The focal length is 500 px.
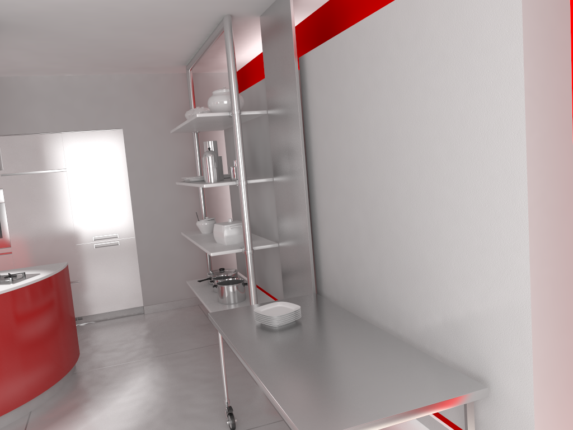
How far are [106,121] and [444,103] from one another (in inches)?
165

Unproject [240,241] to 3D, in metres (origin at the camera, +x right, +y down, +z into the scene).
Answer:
(-0.37, 0.22, 4.03)

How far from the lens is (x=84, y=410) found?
3.34 m

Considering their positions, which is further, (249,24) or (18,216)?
(18,216)

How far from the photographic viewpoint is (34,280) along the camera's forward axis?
3.44m

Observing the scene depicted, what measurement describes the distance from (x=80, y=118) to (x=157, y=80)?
2.94 feet

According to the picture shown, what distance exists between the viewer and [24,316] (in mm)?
3333

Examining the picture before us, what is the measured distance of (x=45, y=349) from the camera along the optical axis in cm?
351

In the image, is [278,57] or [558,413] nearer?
[558,413]

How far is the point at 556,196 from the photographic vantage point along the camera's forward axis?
163cm

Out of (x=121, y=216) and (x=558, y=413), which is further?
(x=121, y=216)

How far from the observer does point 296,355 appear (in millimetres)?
2232

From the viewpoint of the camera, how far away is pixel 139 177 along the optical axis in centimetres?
537

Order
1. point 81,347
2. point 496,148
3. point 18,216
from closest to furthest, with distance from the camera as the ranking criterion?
1. point 496,148
2. point 81,347
3. point 18,216

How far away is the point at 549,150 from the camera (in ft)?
5.27

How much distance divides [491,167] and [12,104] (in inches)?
188

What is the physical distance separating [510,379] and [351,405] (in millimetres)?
569

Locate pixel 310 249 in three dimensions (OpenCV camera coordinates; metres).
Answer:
(0.16, 0.23, 3.20)

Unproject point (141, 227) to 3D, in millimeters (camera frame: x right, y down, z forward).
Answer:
(-1581, 138, 5425)

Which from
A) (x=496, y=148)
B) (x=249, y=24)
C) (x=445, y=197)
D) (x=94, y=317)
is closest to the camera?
(x=496, y=148)

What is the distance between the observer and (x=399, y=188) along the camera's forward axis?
2.27m

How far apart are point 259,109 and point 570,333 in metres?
2.92

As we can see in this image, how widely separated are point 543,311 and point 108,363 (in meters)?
3.55
